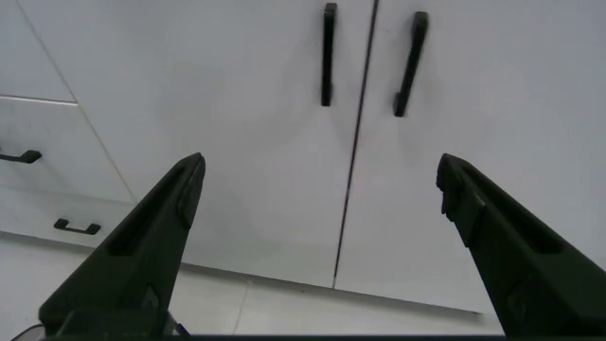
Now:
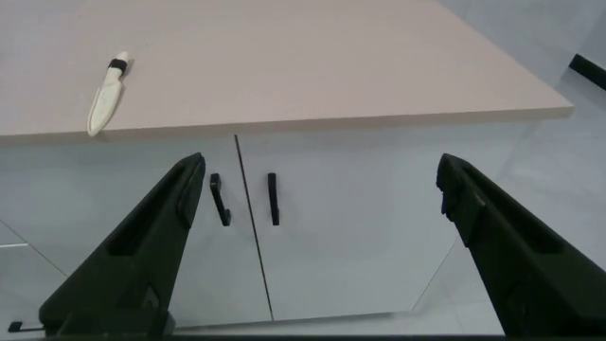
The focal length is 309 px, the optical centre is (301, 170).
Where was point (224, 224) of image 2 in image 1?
[324, 103]
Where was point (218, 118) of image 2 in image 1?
out of view
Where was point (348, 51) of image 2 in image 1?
out of view
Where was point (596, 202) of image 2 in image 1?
out of view
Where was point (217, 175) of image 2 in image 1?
[334, 7]
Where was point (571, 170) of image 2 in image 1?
out of view
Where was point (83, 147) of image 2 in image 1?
out of view
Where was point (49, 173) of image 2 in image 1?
out of view
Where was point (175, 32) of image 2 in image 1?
out of view
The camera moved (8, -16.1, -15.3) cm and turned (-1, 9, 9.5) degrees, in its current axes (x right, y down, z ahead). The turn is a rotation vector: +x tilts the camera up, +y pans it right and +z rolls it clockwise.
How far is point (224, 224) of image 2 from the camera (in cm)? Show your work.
Match in image 1: (324, 103)
Lens distortion: small
With the camera's turn undone = (324, 103) rotated by (1, -9, -9.5) degrees = (264, 98)
Disparity in y = 98 − 224 = -126 px
Pixels from centre = 98 − 170 = -72 px
Depth = (focal length × move down − pixels from centre × move ahead) / disparity = (309 × (-16.1) − (-72) × (-15.3)) / (-126) = (-4974.9 − 1101.6) / (-126) = -6076.5 / (-126) = 48.2 cm
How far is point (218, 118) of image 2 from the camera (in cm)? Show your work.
Match in image 1: out of view, so can't triangulate
Depth by eye ≈ 36.6 cm
